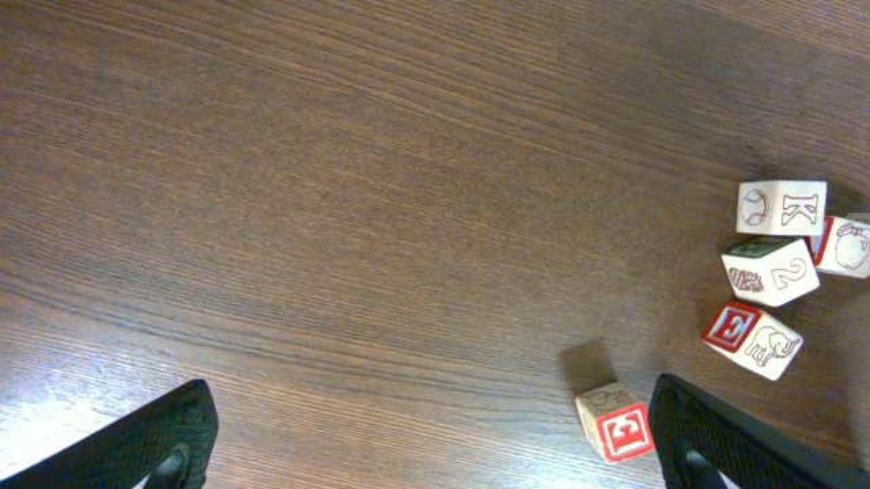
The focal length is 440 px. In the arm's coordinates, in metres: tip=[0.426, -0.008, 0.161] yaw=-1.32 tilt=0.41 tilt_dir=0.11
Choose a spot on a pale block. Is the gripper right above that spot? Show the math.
Pale block: at (768, 264)
Going straight down, the gripper lands at: (417, 288)
Offset right in the image ≈ 0.195 m
Offset up in the image ≈ 0.018 m
Image right, in the arm's axes = (cos(yaw), sin(yaw)) = (cos(-1.32), sin(-1.32)) = (0.248, -0.969)
Image up, in the arm's axes = (-sin(yaw), cos(yaw)) = (0.969, 0.248)
Move = offset right · image right + offset up · image up = 0.195 · (0.248, -0.969) + 0.018 · (0.969, 0.248) = (0.066, -0.184) m
Goal = tip + move = (0.426, -0.008) + (0.066, -0.184) = (0.492, -0.192) m
Length of the move = √(0.066² + (-0.184)²) = 0.195 m
Lined up (within 0.02 m)? 0.195 ≥ 0.02, so no
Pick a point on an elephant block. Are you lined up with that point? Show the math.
Elephant block: at (612, 409)
Going straight down, the gripper lands at: (417, 288)
Offset right in the image ≈ 0.110 m
Offset up in the image ≈ -0.065 m
Image right, in the arm's axes = (cos(yaw), sin(yaw)) = (cos(-1.32), sin(-1.32)) = (0.248, -0.969)
Image up, in the arm's axes = (-sin(yaw), cos(yaw)) = (0.969, 0.248)
Move = offset right · image right + offset up · image up = 0.110 · (0.248, -0.969) + (-0.065) · (0.969, 0.248) = (-0.036, -0.123) m
Goal = tip + move = (0.426, -0.008) + (-0.036, -0.123) = (0.390, -0.131) m
Length of the move = √((-0.036)² + (-0.123)²) = 0.128 m
Lined up (within 0.02 m)? 0.128 ≥ 0.02, so no
